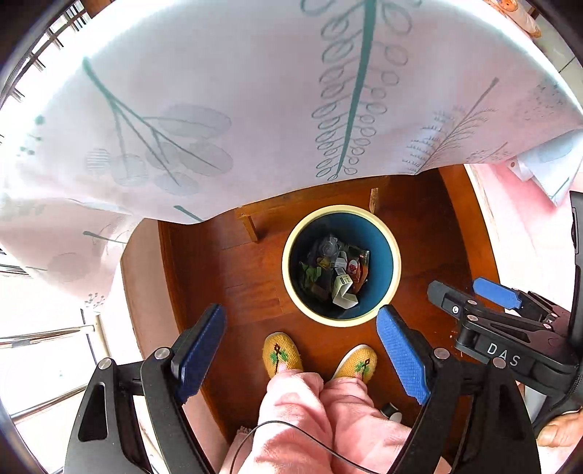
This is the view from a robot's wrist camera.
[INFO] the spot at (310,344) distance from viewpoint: 64 centimeters
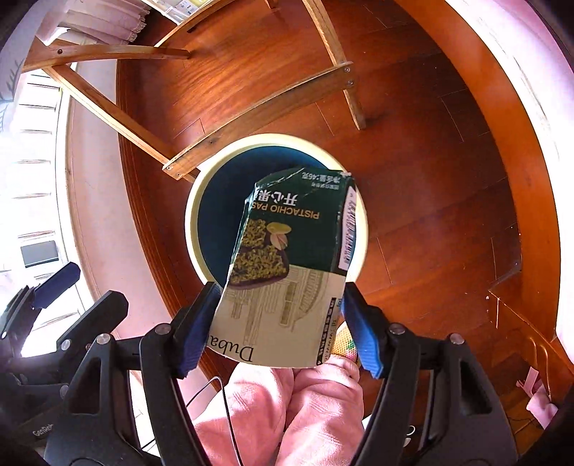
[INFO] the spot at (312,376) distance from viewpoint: 39 centimeters
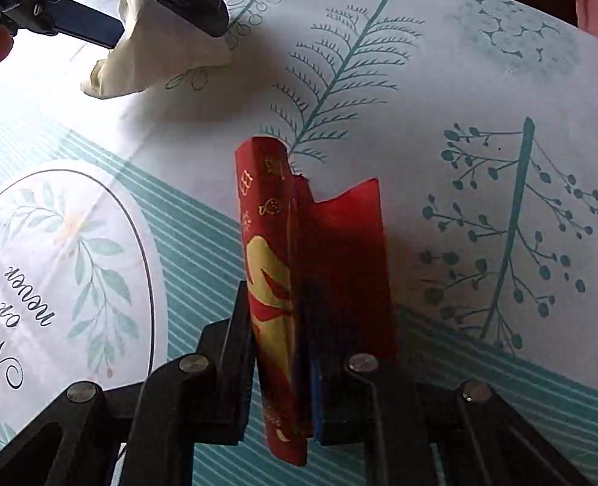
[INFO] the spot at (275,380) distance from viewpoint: 9 centimeters
